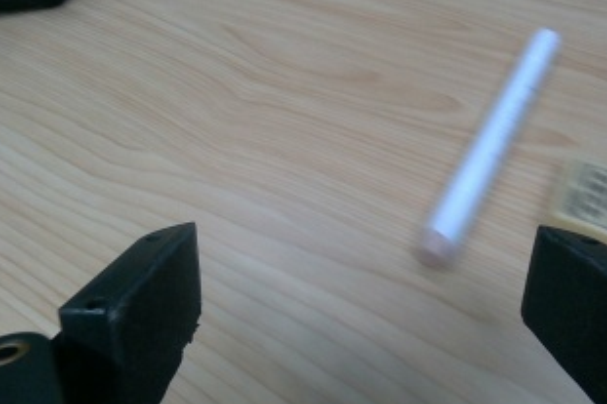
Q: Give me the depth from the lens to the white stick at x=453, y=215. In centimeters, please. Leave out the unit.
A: 14.7
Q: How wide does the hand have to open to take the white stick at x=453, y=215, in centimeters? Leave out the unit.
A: 1.3
